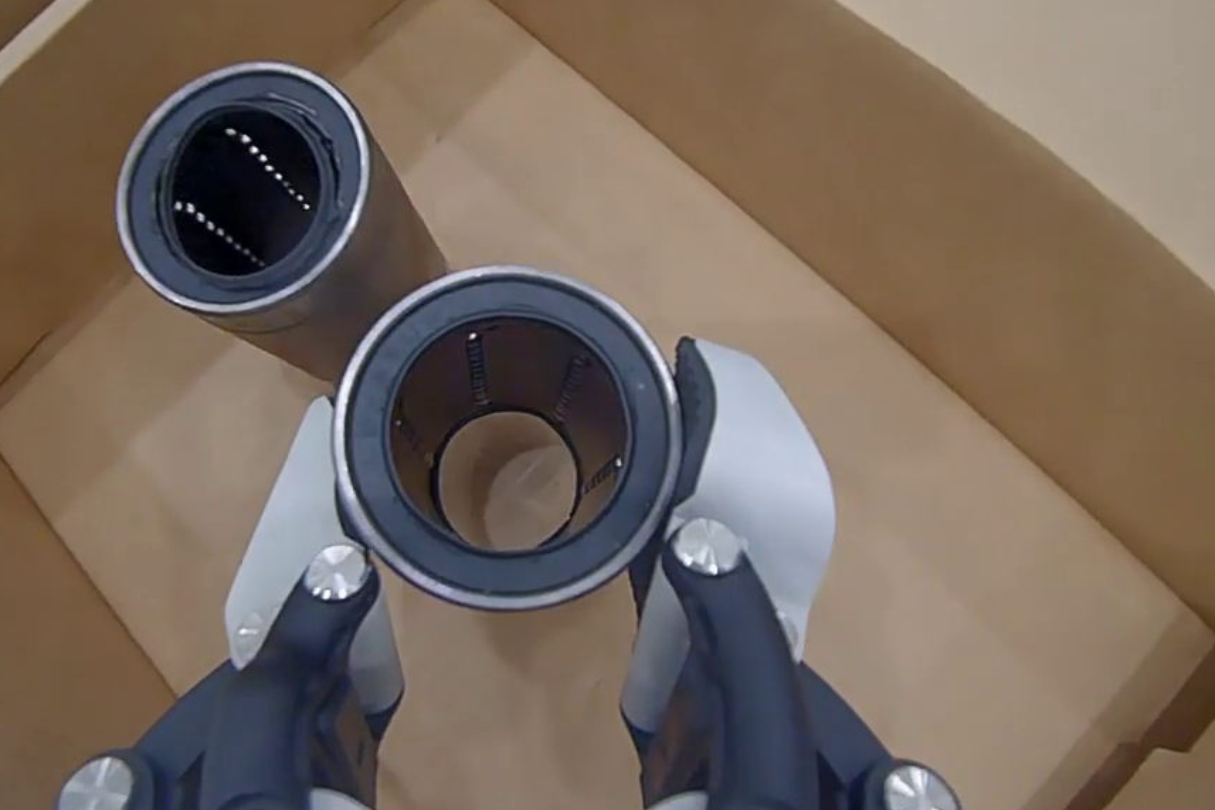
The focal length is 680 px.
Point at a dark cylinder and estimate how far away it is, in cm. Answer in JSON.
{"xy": [260, 202], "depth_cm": 14.5}
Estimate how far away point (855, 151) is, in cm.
14.3
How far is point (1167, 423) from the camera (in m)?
0.128
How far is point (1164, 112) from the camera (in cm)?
13.3
